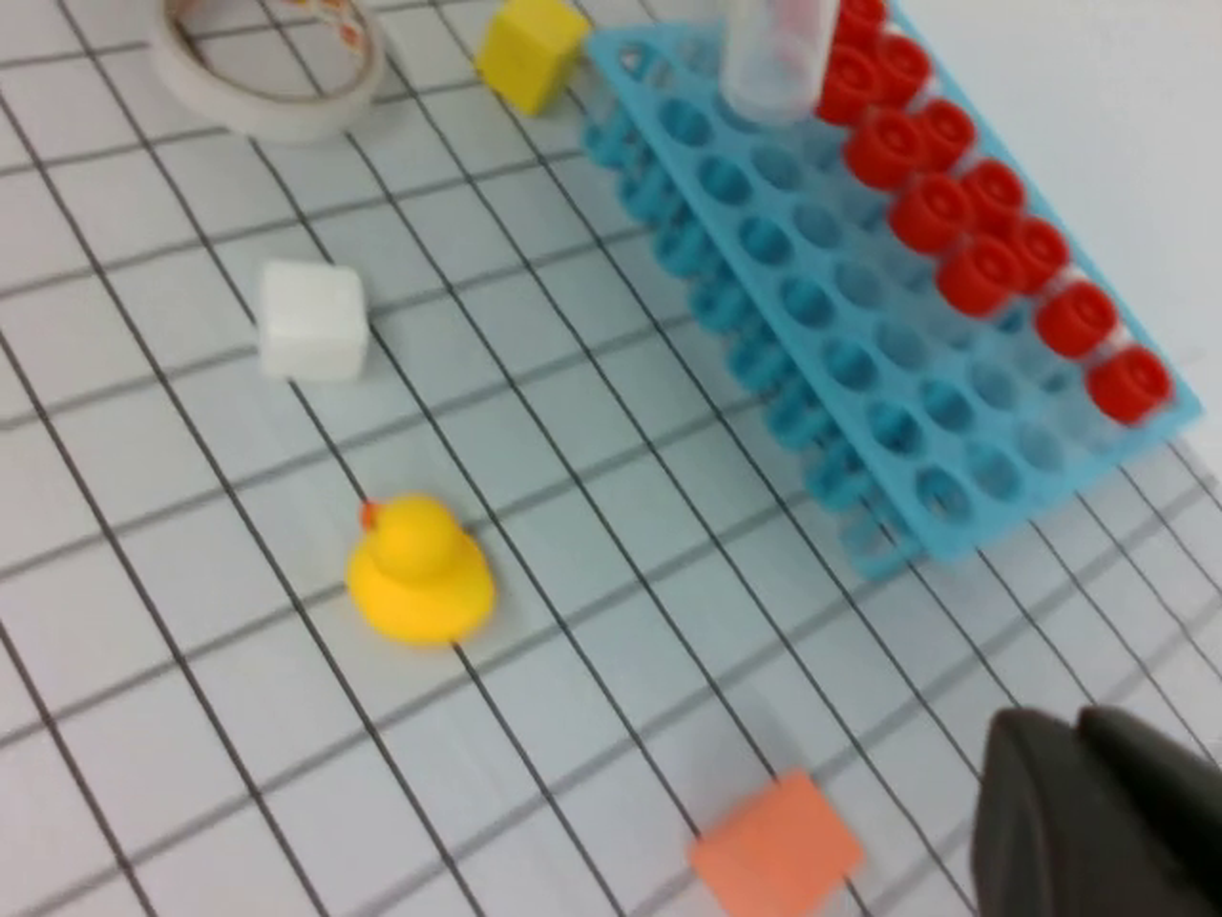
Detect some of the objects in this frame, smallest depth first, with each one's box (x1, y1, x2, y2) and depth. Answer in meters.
1. orange block: [689, 772, 863, 917]; 0.367 m
2. yellow rubber duck: [346, 495, 496, 646]; 0.369 m
3. white cube: [260, 260, 370, 380]; 0.403 m
4. white ring: [149, 0, 386, 143]; 0.452 m
5. red cap tube: [936, 237, 1020, 319]; 0.492 m
6. red cap tube: [844, 109, 924, 191]; 0.505 m
7. red cap tube: [1035, 281, 1119, 359]; 0.507 m
8. red cap tube: [1086, 346, 1174, 426]; 0.507 m
9. clear plastic tube: [1058, 346, 1174, 453]; 0.508 m
10. yellow cube: [475, 0, 590, 115]; 0.510 m
11. clear plastic tube: [873, 224, 936, 290]; 0.512 m
12. red cap tube: [888, 174, 972, 254]; 0.516 m
13. clear plastic tube: [1010, 321, 1073, 386]; 0.517 m
14. red cap tube: [815, 46, 882, 126]; 0.527 m
15. red cap tube: [1006, 216, 1071, 294]; 0.529 m
16. red cap tube: [962, 159, 1025, 237]; 0.538 m
17. red cap tube: [915, 99, 976, 172]; 0.546 m
18. red cap tube: [873, 34, 934, 107]; 0.556 m

